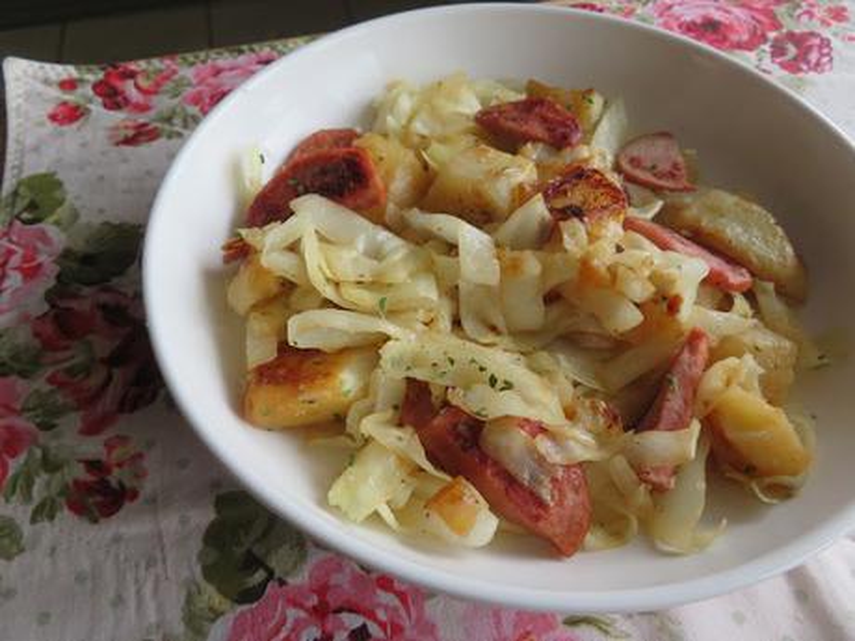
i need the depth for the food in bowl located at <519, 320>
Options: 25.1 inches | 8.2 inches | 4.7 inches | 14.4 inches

14.4 inches

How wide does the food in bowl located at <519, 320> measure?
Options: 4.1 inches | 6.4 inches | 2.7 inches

6.4 inches

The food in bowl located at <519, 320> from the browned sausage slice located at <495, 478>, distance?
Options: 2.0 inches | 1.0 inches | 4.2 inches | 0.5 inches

2.0 inches

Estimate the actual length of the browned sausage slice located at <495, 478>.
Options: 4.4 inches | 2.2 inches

2.2 inches

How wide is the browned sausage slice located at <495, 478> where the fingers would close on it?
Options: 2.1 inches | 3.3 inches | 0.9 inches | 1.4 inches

0.9 inches

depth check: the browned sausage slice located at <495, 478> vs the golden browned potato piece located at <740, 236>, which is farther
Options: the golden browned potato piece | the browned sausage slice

the golden browned potato piece

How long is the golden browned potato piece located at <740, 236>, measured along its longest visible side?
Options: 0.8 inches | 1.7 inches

1.7 inches

